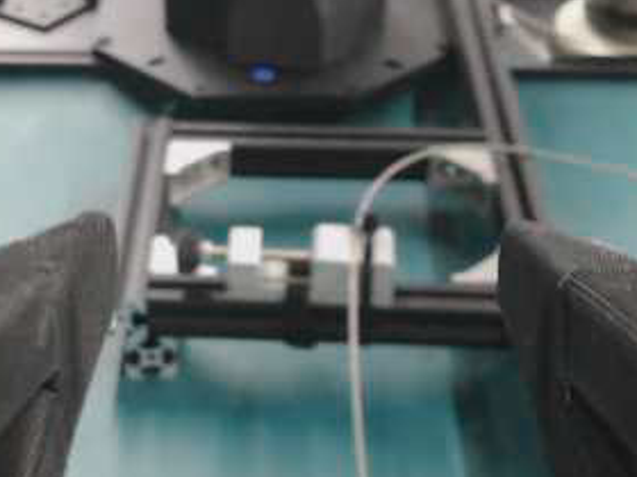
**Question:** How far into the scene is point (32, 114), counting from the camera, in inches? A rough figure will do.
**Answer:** Around 30 inches.

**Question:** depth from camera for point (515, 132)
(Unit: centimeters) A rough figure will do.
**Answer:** Looks like 71 centimeters.

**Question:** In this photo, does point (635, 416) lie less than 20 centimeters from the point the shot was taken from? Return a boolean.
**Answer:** true

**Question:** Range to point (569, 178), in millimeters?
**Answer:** About 738 millimeters from the camera.

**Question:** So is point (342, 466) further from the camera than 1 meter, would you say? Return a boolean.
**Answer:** false

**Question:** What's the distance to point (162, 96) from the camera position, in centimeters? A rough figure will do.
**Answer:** 79 centimeters.

